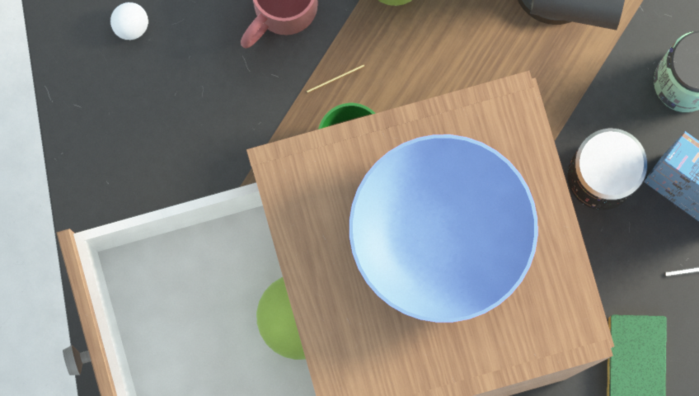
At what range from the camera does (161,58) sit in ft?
9.06

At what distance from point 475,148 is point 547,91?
0.56 m

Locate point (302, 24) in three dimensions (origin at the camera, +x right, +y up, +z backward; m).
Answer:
(-0.050, 0.185, -2.734)

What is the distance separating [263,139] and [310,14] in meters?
0.15

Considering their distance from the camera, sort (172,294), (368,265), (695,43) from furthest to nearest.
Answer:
1. (695,43)
2. (172,294)
3. (368,265)

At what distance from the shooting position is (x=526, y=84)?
88.37 inches

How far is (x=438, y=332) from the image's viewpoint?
7.287 feet

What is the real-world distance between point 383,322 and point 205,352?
0.756ft

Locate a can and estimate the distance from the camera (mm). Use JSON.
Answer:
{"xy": [607, 169], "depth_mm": 2638}

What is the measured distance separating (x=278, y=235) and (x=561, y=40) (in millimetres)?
639

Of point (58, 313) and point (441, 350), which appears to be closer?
point (441, 350)

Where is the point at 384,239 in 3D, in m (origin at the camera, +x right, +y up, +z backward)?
(0.030, -0.036, -2.222)

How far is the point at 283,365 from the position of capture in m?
2.38

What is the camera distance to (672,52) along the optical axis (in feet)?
8.62

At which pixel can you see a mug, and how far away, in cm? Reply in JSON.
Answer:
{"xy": [279, 18], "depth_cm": 268.3}

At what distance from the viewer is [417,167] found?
2.22m

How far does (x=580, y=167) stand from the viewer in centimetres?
263.8

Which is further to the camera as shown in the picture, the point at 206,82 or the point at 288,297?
the point at 206,82

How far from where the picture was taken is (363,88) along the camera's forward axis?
2757mm
